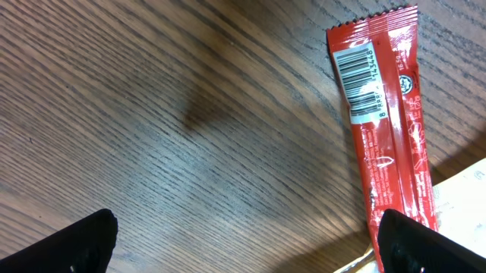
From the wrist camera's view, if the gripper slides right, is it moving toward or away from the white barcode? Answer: toward
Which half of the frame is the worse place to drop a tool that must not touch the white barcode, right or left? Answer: right
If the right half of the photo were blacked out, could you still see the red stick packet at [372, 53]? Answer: no
